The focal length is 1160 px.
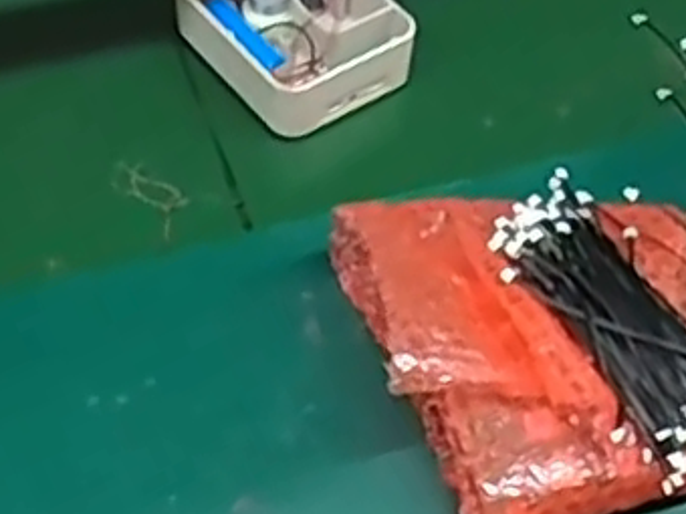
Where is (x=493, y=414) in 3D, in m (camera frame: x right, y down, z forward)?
(0.066, 0.069, 0.514)

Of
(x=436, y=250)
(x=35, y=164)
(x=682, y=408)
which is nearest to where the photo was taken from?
(x=682, y=408)

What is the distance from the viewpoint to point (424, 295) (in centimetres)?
53.1

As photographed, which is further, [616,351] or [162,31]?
[162,31]

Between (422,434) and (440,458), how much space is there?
1.9 cm

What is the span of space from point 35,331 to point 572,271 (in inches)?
10.51

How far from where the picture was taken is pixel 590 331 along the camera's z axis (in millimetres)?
525

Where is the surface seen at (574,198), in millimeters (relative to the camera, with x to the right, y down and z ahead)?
(114, -29, 578)

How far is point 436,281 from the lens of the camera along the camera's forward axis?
542 mm

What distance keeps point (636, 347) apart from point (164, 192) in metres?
0.27

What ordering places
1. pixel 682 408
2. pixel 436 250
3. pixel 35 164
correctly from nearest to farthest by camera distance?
1. pixel 682 408
2. pixel 436 250
3. pixel 35 164

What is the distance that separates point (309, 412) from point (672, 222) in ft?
0.65

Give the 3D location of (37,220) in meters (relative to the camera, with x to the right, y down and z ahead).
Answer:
(-0.167, -0.020, 0.628)

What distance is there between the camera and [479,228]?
1.880 feet

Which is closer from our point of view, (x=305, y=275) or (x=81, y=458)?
(x=81, y=458)

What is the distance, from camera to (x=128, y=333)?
22.72 inches

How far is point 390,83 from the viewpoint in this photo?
0.69 meters

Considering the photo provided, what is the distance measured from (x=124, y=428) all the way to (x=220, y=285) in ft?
0.31

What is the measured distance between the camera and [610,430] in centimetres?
50.6

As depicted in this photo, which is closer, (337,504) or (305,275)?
(337,504)

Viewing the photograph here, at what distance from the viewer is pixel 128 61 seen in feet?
2.29

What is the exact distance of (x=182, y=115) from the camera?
0.68 metres

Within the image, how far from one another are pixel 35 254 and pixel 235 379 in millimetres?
141
